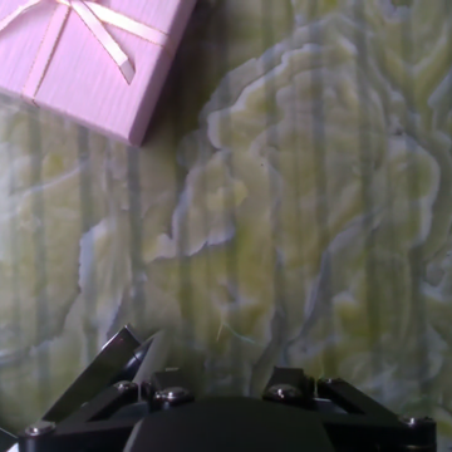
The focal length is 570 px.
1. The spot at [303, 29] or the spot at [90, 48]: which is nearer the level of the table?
the spot at [303, 29]
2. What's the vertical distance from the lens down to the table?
48.4 centimeters
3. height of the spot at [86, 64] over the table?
7.9 centimeters
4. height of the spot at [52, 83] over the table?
7.9 centimeters
